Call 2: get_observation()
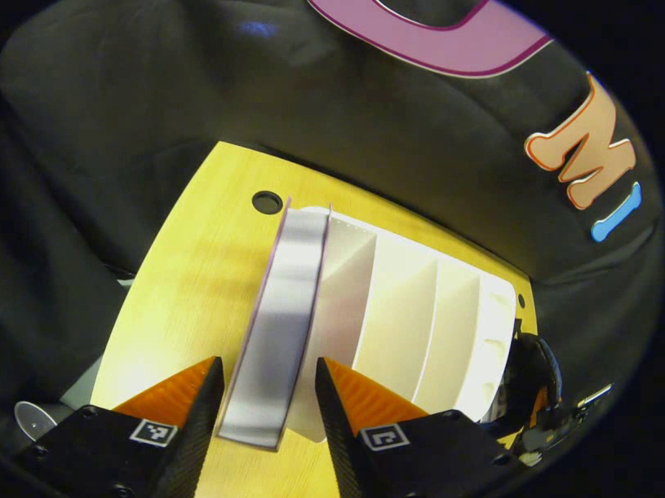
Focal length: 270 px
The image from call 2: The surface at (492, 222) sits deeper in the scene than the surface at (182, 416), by 43 cm.
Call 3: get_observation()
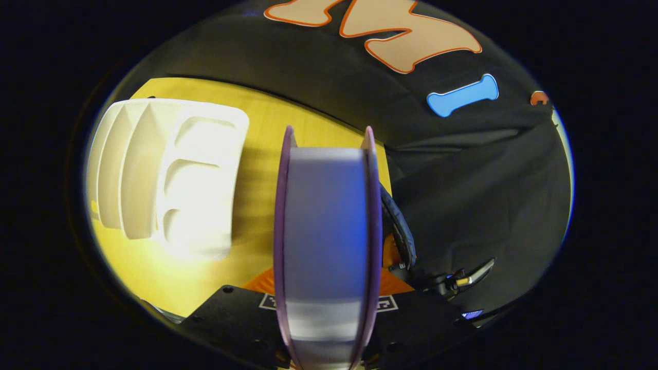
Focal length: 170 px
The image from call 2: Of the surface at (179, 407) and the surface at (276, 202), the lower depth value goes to the surface at (179, 407).
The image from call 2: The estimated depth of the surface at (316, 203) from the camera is 49 cm.
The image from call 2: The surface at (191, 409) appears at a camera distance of 7 cm.
